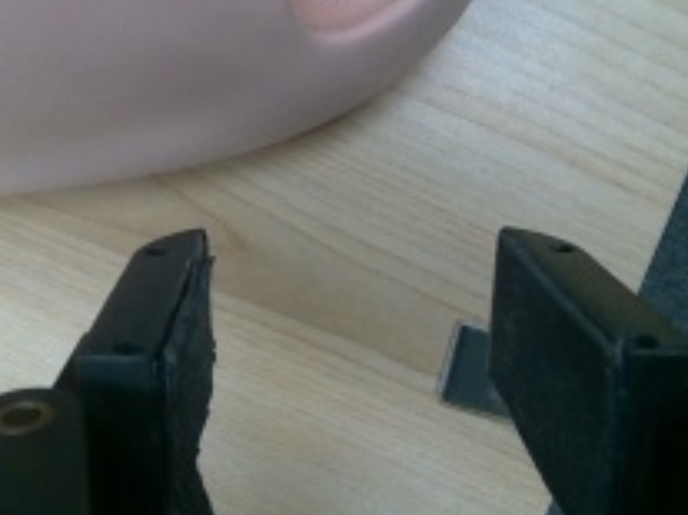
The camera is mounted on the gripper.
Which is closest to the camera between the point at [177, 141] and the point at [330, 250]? Checking the point at [177, 141] against the point at [330, 250], the one with less depth is the point at [177, 141].
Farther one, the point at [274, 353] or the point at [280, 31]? Between the point at [274, 353] and the point at [280, 31], the greater distance from the camera belongs to the point at [274, 353].
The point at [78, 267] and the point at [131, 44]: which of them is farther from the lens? Out of the point at [78, 267] and the point at [131, 44], the one further from the camera is the point at [78, 267].
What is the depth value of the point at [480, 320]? Looking through the camera, the point at [480, 320] is about 193 millimeters away.
